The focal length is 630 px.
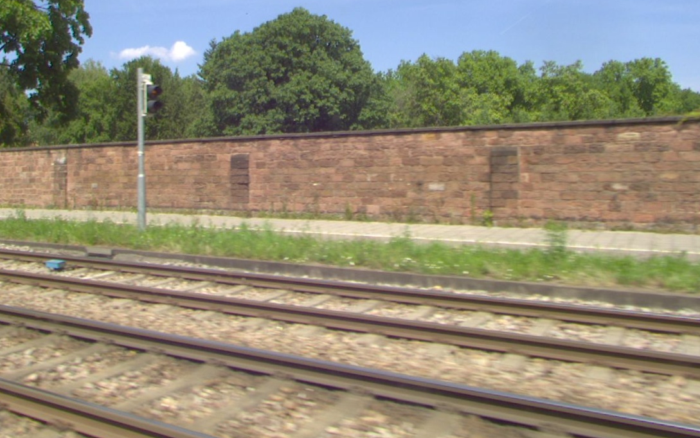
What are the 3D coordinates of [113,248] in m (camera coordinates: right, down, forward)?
(-4.20, 0.52, 10.91)

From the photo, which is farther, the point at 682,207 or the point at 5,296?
the point at 682,207

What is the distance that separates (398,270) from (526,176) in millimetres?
5978

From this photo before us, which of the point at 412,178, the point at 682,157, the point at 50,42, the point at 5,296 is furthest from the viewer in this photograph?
the point at 50,42

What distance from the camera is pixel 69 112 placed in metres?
28.5

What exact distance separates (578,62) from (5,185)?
66269 mm

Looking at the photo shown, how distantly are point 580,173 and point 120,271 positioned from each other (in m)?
9.07

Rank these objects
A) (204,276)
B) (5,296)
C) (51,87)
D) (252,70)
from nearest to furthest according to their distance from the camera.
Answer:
(5,296), (204,276), (51,87), (252,70)

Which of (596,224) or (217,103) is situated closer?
(596,224)

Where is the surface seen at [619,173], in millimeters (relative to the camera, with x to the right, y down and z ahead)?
(5216, -868, 12905)

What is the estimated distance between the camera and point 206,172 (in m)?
17.4

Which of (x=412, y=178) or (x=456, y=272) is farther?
(x=412, y=178)

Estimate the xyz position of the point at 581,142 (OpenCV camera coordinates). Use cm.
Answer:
(459, -149, 1313)

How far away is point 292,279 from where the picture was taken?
8.48m

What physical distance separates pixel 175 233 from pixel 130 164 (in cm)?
824

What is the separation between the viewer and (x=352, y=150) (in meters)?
15.4

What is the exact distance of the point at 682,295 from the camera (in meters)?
7.35

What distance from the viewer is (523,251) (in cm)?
1051

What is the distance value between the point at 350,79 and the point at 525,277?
179 feet

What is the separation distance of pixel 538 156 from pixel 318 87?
4648 centimetres

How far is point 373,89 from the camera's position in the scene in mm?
67979

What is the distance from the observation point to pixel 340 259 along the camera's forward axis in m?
9.27

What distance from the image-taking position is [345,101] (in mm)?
60309
